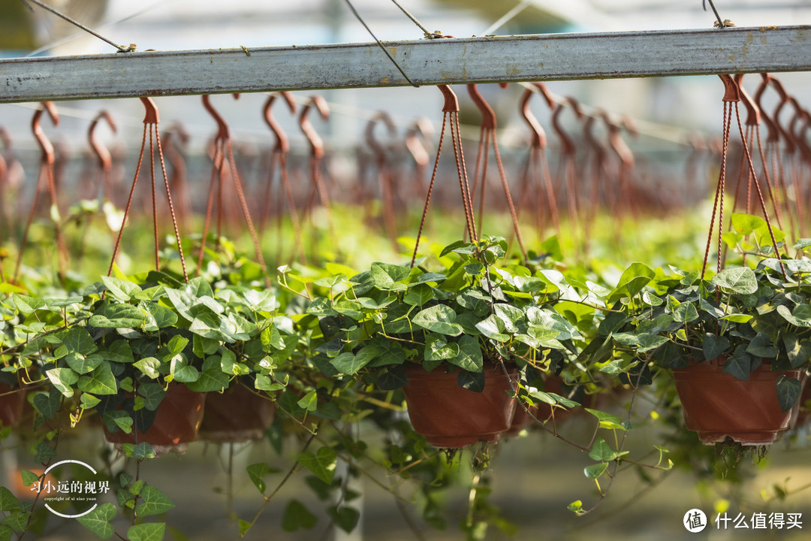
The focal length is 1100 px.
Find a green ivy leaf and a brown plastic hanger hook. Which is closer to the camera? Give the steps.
Green ivy leaf: at (119, 317), depth ≈ 134.3 cm
Brown plastic hanger hook: at (777, 116), depth ≈ 184.4 cm
Compare the depths: 134.3 < 184.4
Answer: green ivy leaf
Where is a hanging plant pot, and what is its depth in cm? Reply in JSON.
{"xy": [731, 403], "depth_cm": 133.3}
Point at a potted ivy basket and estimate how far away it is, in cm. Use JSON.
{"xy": [441, 337], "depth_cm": 131.5}
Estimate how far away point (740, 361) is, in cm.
129.4
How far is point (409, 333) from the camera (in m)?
1.351
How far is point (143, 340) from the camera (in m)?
1.356
